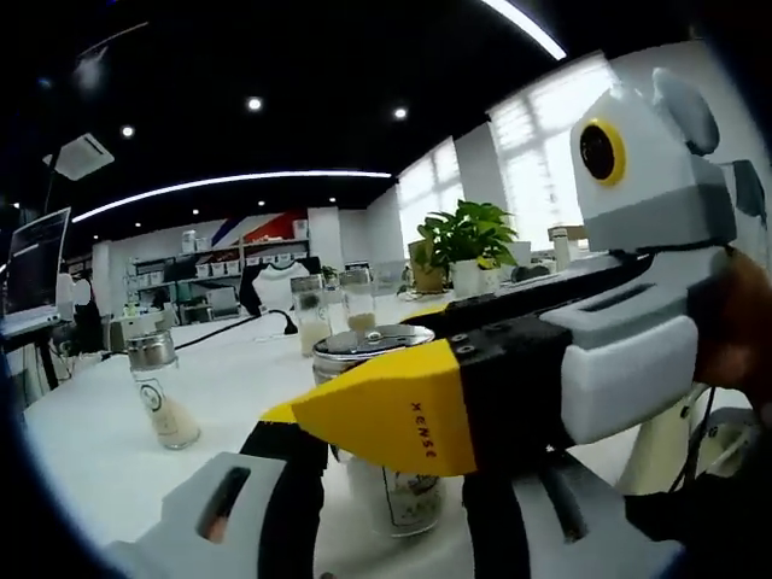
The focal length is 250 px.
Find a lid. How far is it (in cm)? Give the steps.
Position in the image: (346, 346)
Opposite edges: (314, 353), (434, 333)
Apparent size = sqrt((434 - 314)^2 + (353 - 333)^2) = 122 px
Physical size: about 4.0 cm
Distance = focal length * physical size / apparent size = 250 * 4.0 / 122 = 8.2 cm
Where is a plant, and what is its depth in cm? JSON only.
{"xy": [471, 234], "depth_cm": 86.0}
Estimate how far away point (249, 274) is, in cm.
119.2
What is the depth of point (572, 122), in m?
1.505
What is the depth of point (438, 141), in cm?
319.0
